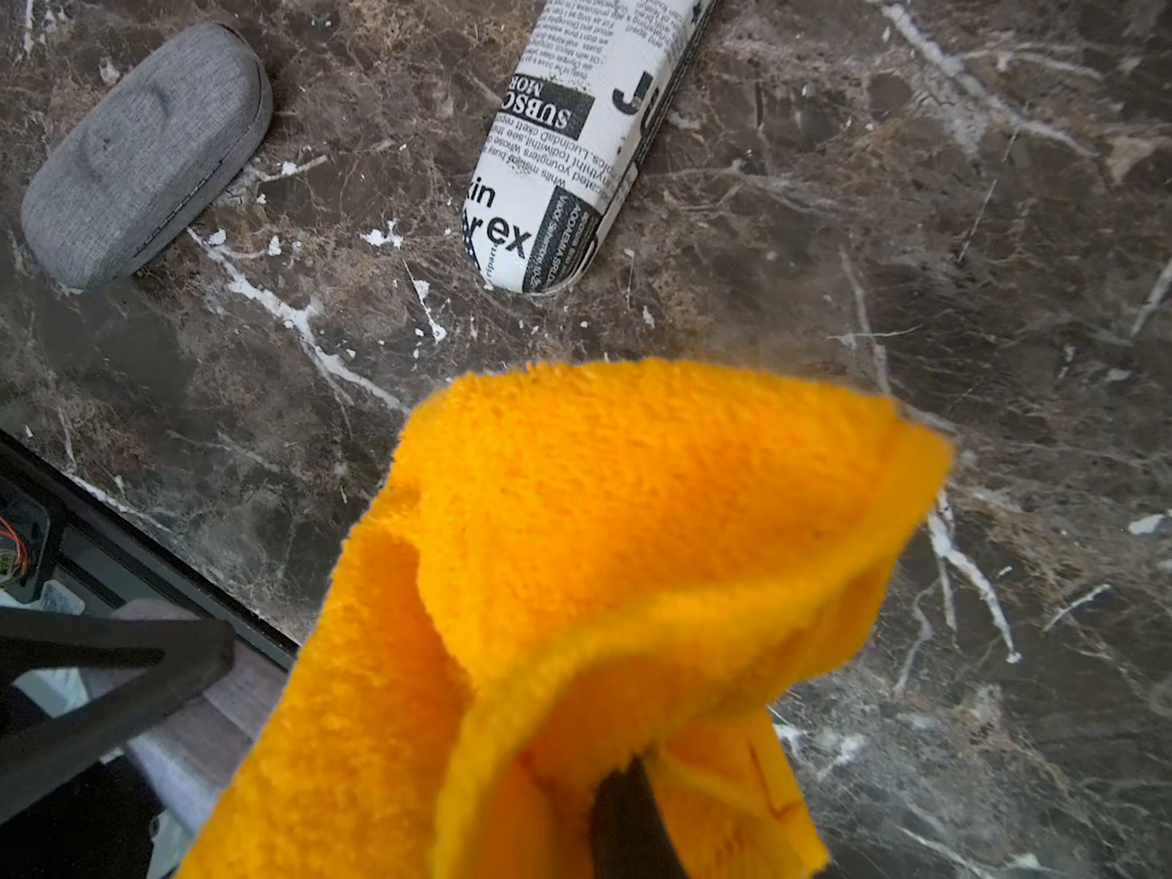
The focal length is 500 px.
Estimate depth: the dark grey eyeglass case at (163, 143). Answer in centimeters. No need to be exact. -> 25 centimeters
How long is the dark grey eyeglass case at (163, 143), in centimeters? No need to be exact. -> 16 centimeters
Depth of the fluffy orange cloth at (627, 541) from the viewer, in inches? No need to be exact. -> 3 inches
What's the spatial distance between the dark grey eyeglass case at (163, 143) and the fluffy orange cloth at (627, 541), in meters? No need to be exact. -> 0.31 meters
